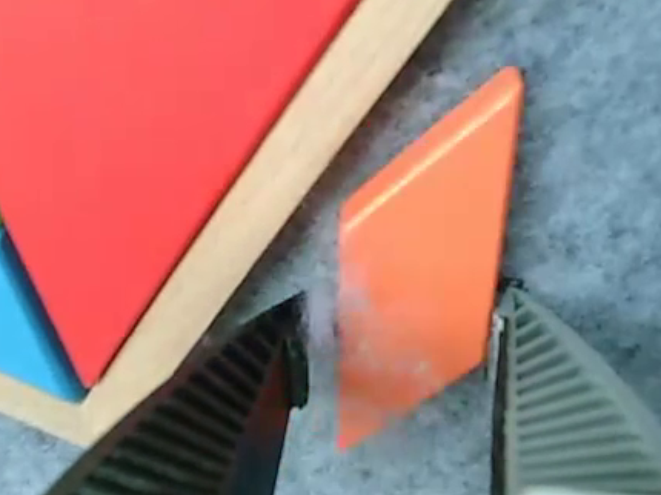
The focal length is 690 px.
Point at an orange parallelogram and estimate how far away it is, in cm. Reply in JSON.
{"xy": [423, 225], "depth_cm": 10.5}
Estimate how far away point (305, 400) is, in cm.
12.1
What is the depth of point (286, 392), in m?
0.116
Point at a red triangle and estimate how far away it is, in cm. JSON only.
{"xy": [116, 76], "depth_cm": 9.5}
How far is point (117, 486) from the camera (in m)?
0.084
